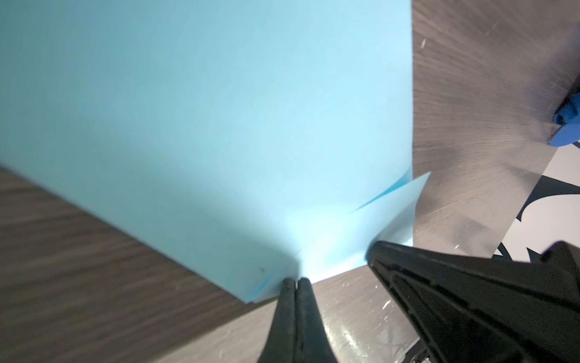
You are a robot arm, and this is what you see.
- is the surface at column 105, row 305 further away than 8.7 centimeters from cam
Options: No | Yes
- No
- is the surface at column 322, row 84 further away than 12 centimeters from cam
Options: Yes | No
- No
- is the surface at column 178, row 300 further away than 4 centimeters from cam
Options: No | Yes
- Yes
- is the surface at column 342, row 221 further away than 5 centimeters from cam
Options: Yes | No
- Yes
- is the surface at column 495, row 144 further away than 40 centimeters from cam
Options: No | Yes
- No
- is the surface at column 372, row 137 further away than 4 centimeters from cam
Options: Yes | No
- Yes
